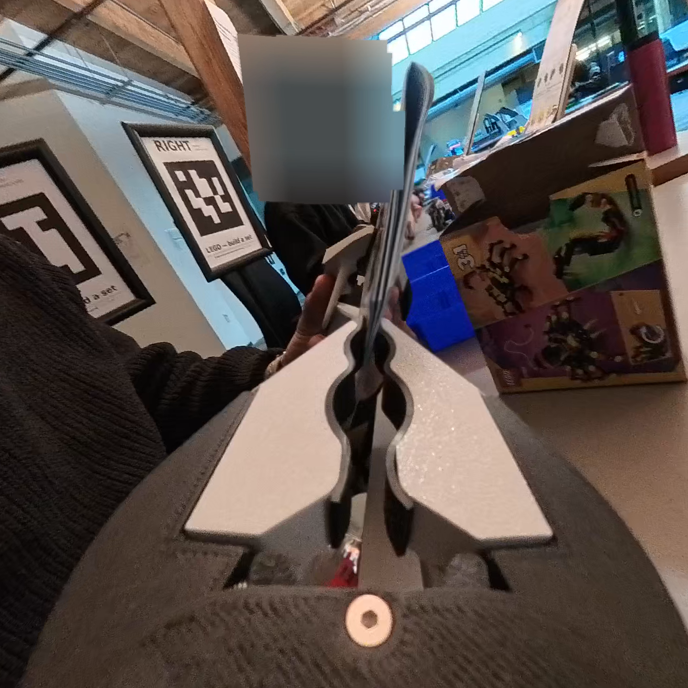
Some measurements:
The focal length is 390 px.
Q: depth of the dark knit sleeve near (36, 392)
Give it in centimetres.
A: 27.8
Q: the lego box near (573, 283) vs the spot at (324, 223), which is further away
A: spot at (324, 223)
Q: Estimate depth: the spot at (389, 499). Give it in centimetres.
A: 7.6
